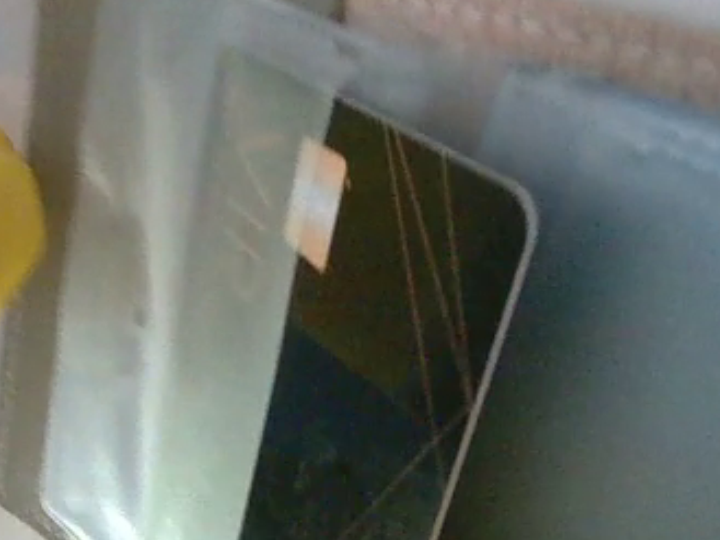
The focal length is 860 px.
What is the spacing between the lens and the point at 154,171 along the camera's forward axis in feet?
0.388

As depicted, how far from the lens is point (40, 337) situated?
0.152 metres

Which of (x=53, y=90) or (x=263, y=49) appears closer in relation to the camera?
(x=263, y=49)

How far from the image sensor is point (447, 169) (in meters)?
0.072

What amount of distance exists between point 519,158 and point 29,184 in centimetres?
6.8

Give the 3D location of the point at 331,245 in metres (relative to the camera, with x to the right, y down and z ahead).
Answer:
(-0.003, -0.002, 0.083)

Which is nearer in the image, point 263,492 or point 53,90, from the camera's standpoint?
point 263,492

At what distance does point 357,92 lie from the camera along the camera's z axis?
9.8cm

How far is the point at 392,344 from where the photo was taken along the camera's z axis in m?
0.077

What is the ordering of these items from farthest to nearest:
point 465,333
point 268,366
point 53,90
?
point 53,90 > point 268,366 > point 465,333

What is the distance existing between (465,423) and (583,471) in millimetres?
19

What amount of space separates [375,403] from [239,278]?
26 mm

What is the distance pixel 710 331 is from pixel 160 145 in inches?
2.87

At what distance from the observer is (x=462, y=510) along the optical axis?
9.4 cm

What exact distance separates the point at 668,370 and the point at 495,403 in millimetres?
18

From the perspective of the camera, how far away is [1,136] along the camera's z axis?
12.5cm

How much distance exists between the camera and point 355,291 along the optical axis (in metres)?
0.080

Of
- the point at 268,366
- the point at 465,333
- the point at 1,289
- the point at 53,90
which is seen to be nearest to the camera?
the point at 465,333

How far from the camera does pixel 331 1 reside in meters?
0.101

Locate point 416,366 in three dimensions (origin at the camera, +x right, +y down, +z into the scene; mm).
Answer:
(5, 8, 75)

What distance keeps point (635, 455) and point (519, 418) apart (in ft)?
0.038

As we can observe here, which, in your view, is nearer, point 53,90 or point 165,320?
point 165,320

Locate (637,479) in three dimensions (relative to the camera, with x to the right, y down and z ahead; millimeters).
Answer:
(25, 19, 81)
